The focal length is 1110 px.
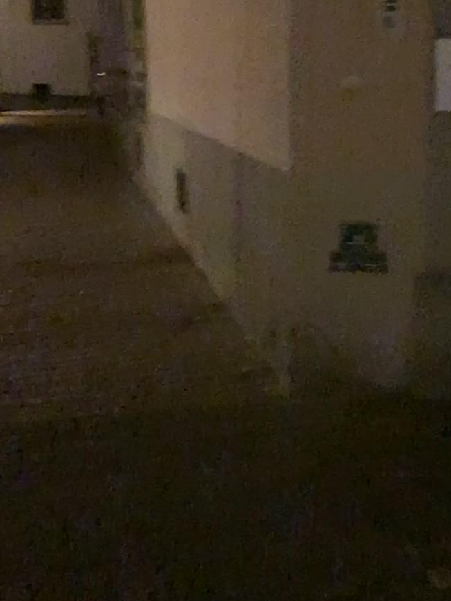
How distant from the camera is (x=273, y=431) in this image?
162 inches

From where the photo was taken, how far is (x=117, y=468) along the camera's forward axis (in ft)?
12.6

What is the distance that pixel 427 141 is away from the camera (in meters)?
4.24

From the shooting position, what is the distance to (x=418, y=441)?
12.8 feet

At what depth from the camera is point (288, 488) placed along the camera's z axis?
360 centimetres

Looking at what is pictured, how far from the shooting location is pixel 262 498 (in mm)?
3536
